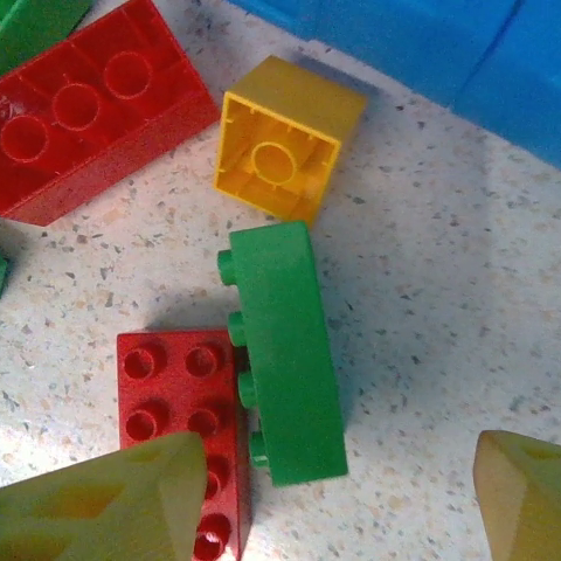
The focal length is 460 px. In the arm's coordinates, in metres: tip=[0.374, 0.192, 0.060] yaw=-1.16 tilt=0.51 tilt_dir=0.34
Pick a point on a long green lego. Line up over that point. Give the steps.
Long green lego: pixel (269, 262)
Where the gripper would land: (336, 431)
Offset right in the image ≈ -0.016 m
Offset up in the image ≈ 0.042 m
Image right, in the arm's axes = (cos(yaw), sin(yaw)) = (cos(-1.16), sin(-1.16)) = (0.399, -0.917)
Image up, in the arm's axes = (-sin(yaw), cos(yaw)) = (0.917, 0.399)
Move = offset right × image right + offset up × image up = -0.016 × (0.399, -0.917) + 0.042 × (0.917, 0.399) = (0.032, 0.031) m
New position = tip + move = (0.374, 0.192) + (0.032, 0.031) = (0.406, 0.223) m
Distance to move = √(0.032² + 0.031²) = 0.045 m
Already lined up (within 0.02 m)? 0.045 ≥ 0.02, so no
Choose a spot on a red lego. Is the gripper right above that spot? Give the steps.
Red lego: pixel (82, 116)
Where the gripper would land: (336, 431)
Offset right in the image ≈ -0.068 m
Offset up in the image ≈ 0.083 m
Image right, in the arm's axes = (cos(yaw), sin(yaw)) = (cos(-1.16), sin(-1.16)) = (0.399, -0.917)
Image up, in the arm's axes = (-sin(yaw), cos(yaw)) = (0.917, 0.399)
Move = offset right × image right + offset up × image up = -0.068 × (0.399, -0.917) + 0.083 × (0.917, 0.399) = (0.049, 0.095) m
New position = tip + move = (0.374, 0.192) + (0.049, 0.095) = (0.423, 0.287) m
Distance to move = √(0.049² + 0.095²) = 0.107 m
Lined up (within 0.02 m)? 0.107 ≥ 0.02, so no
